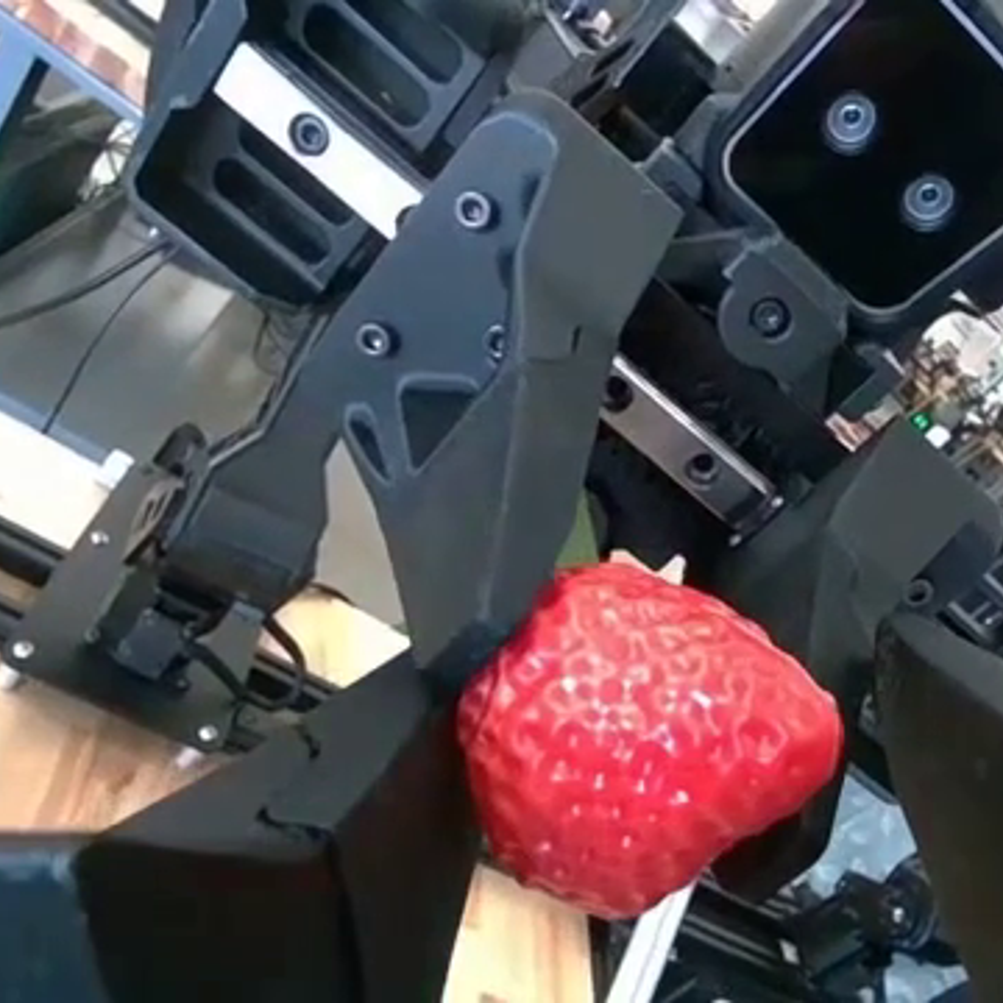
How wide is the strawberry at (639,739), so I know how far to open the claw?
My estimate is 3 cm.

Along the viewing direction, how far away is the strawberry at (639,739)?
The camera is 8 cm from the strawberry at (639,739).

